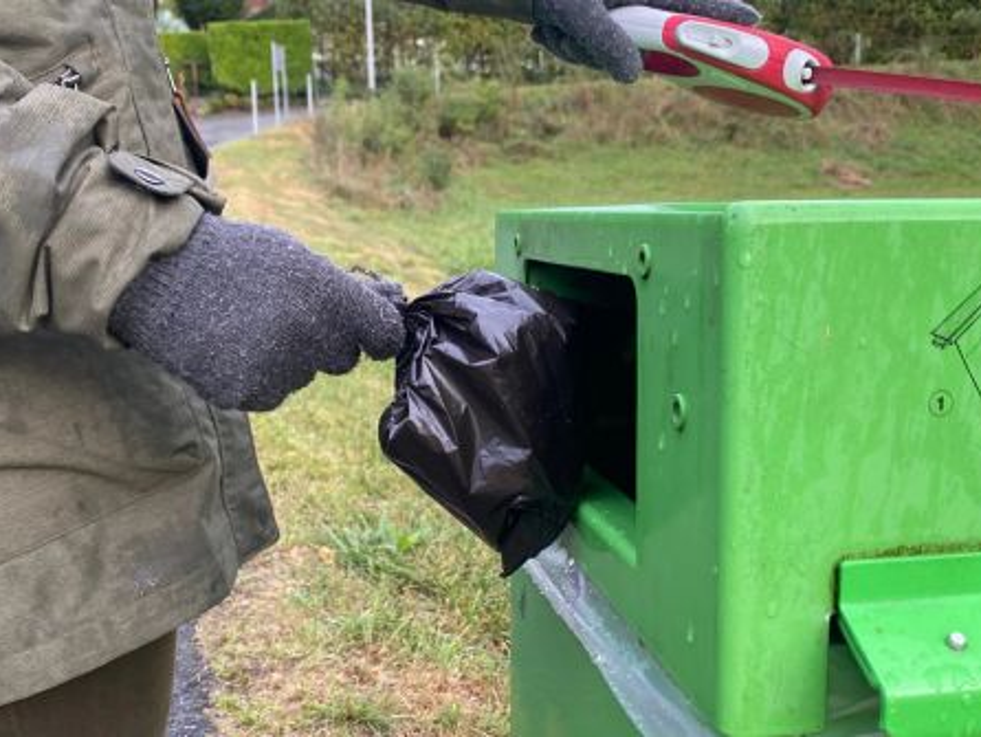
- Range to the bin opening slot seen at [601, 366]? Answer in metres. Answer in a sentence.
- The z-distance from the camera to the bin opening slot seen at [601, 366] is 1.090 meters.
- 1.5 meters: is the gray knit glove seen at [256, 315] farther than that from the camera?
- No.
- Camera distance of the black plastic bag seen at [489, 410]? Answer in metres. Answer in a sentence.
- The depth at the black plastic bag seen at [489, 410] is 0.914 meters.
